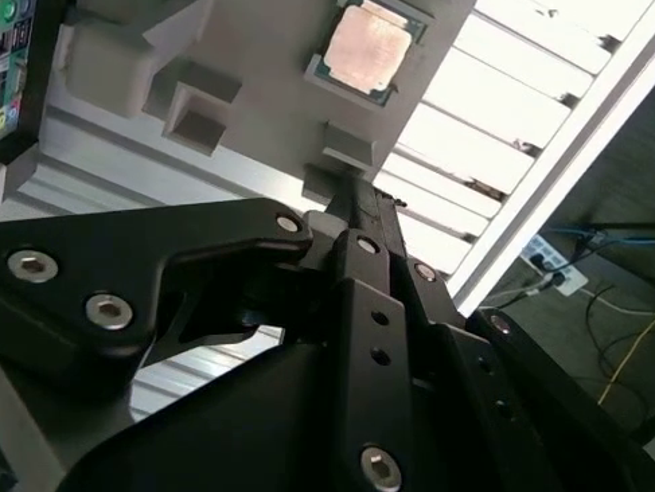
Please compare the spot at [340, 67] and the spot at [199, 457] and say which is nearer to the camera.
The spot at [199, 457].
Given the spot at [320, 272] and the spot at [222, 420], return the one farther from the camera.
The spot at [320, 272].
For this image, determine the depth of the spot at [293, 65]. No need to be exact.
33 centimetres.
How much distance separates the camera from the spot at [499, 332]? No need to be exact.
12 centimetres.
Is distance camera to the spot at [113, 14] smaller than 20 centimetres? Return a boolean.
False
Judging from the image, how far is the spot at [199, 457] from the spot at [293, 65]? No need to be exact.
30 centimetres.
